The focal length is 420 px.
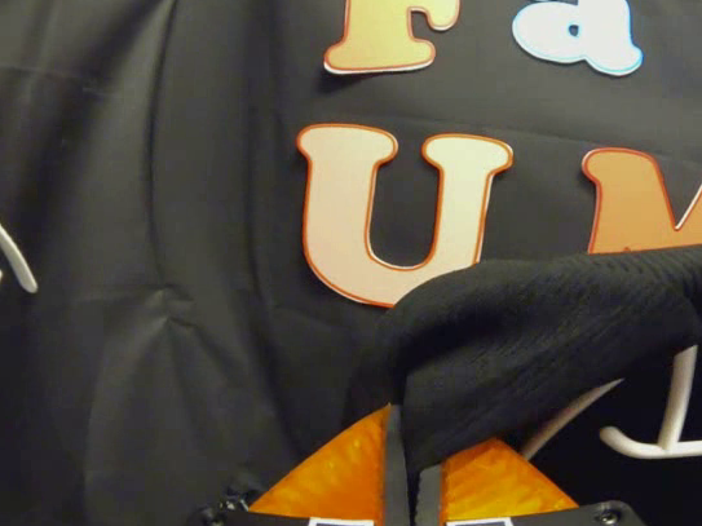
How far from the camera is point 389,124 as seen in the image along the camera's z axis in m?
0.62

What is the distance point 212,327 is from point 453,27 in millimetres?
744

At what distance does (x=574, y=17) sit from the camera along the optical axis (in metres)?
0.52

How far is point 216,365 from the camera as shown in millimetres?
760

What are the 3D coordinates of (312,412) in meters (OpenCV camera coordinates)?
(-0.085, 0.342, 0.783)

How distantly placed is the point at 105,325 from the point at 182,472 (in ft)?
1.20

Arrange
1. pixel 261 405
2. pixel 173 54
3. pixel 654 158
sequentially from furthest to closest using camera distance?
pixel 261 405
pixel 173 54
pixel 654 158

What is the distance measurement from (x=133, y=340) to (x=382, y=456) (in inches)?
26.13

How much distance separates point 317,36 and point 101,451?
2.962 ft

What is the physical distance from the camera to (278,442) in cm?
82.6

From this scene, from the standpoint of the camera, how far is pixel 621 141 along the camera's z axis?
0.52 metres

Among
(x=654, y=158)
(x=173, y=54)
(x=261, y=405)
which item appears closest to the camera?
(x=654, y=158)

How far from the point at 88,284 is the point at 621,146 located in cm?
87.3

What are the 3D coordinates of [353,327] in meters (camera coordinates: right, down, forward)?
(0.003, 0.126, 0.703)

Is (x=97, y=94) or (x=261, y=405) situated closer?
(x=97, y=94)

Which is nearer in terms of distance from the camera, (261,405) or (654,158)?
(654,158)

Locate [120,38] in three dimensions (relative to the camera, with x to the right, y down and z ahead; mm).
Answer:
(-415, -411, 528)

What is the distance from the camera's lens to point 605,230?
53.8 cm

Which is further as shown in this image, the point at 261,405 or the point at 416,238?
the point at 261,405

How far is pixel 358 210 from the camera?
648 mm

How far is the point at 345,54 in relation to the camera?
61.0 centimetres

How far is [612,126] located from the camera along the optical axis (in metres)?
0.52

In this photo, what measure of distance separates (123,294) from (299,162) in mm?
395
